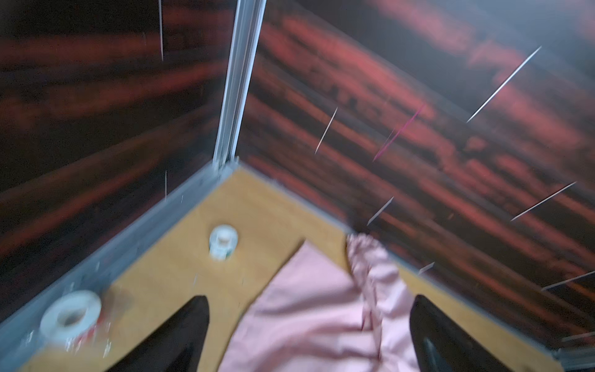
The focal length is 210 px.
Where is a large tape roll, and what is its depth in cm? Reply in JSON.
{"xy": [71, 317], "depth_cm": 27.0}
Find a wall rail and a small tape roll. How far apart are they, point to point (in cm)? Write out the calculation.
Wall rail: pixel (129, 235), depth ≈ 41.9 cm
Small tape roll: pixel (223, 241), depth ≈ 41.7 cm
Difference in the image plane ≈ 19.1 cm
Depth difference = 41.9 - 41.7 = 0.2 cm
Straight-line distance = sqrt(difference in the image plane^2 + depth difference^2) = sqrt(19.1^2 + 0.2^2) = 19.1 cm
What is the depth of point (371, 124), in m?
0.457
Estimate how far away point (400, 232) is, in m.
0.593
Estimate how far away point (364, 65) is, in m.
0.404
